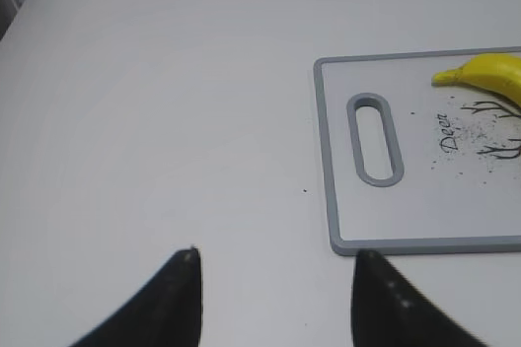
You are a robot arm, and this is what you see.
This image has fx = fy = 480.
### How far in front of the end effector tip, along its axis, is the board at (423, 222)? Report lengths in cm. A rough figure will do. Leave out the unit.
24

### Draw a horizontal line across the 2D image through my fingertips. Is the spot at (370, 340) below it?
yes

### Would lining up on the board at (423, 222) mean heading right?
yes

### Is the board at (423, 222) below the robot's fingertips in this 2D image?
no

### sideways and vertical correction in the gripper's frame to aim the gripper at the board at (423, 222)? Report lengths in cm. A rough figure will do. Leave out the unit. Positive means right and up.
12, -11

